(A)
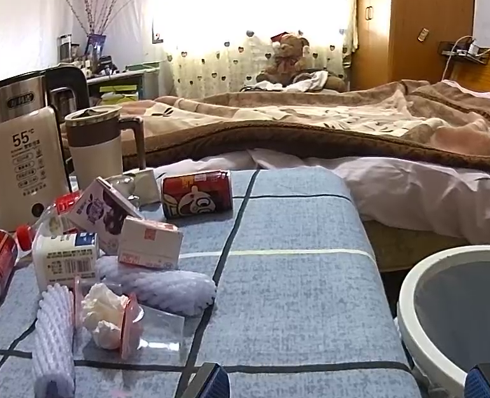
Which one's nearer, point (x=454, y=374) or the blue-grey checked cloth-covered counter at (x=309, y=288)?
point (x=454, y=374)

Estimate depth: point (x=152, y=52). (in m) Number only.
2.76

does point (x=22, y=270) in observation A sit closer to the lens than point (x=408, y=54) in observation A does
Yes

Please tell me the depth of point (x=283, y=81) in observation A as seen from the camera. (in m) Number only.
2.74

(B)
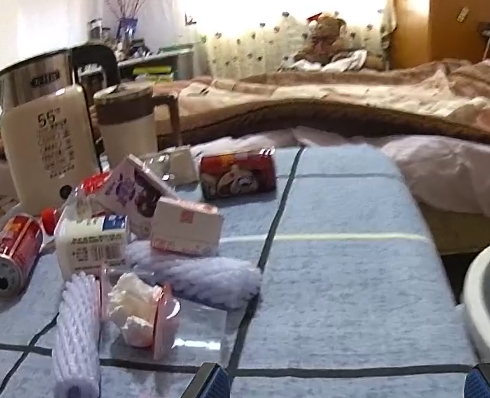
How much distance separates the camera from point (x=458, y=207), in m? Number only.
0.70

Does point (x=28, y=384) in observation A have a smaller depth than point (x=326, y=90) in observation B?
Yes

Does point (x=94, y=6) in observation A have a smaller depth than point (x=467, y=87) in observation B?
No

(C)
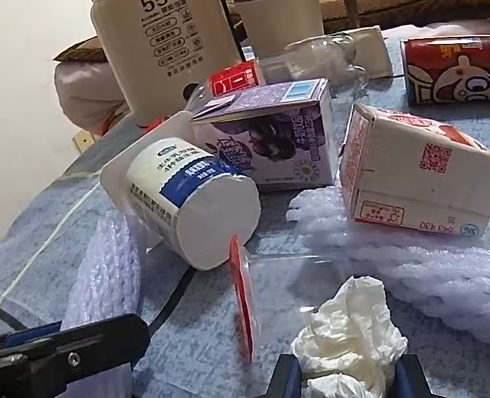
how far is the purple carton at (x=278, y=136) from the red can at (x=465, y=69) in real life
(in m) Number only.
0.14

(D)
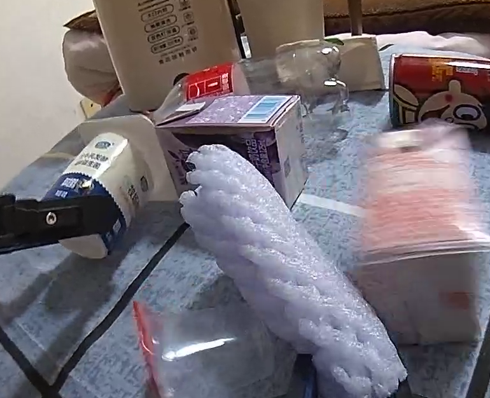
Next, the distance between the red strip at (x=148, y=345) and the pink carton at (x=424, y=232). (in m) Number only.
0.12

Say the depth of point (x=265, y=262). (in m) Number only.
0.11

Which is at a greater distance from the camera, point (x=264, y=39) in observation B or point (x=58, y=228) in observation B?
point (x=264, y=39) in observation B

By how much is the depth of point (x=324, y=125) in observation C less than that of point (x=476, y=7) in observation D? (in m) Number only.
0.27

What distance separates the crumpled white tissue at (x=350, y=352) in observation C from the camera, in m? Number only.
0.10

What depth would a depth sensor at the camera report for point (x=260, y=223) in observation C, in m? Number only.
0.20

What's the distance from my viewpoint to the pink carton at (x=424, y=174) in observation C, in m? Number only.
0.12

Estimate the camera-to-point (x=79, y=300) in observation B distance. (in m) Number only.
0.25

